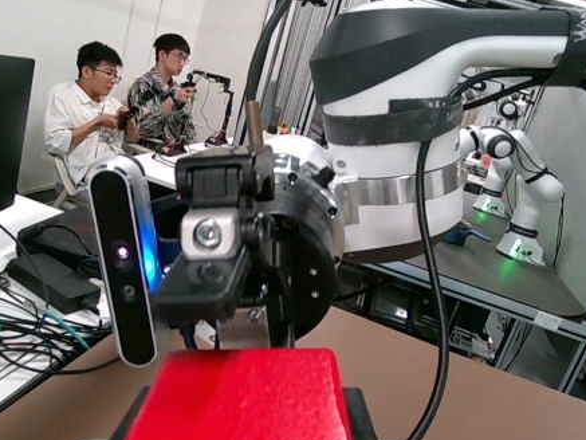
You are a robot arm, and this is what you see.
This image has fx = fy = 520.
Q: Quick one: depth of point [334, 282]? Answer in a sentence.
A: From where the picture was taken, point [334, 282] is about 23 cm away.
Q: distance between point [321, 431] and point [350, 256]? Answer in a sentence.
A: Measured in 3D, the distance from point [321, 431] to point [350, 256] is 24 cm.
Q: What's the depth to point [350, 256]? Answer in a sentence.
A: The distance between the lens and point [350, 256] is 35 cm.
Q: Camera distance of point [321, 431]? Answer in a sentence.
A: The camera depth at point [321, 431] is 11 cm.
